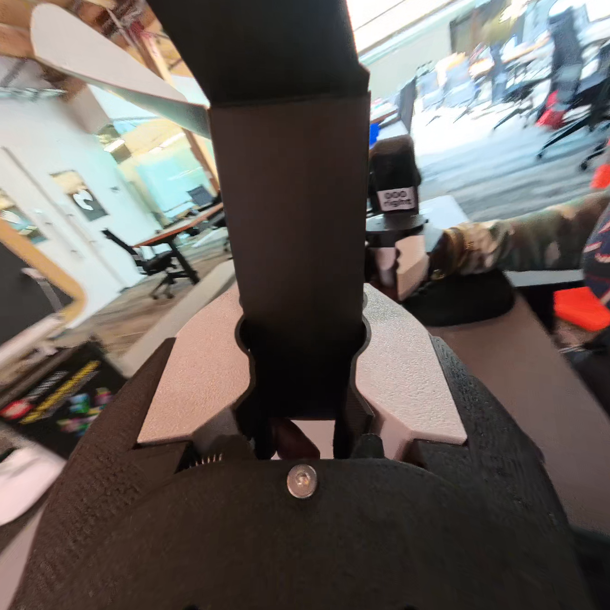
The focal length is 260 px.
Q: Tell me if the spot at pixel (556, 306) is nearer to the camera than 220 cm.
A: Yes.
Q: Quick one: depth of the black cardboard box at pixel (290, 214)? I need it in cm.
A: About 7.9 cm.
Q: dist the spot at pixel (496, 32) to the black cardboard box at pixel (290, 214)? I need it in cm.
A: About 616.5 cm.
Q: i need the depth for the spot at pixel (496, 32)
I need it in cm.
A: About 379.4 cm.
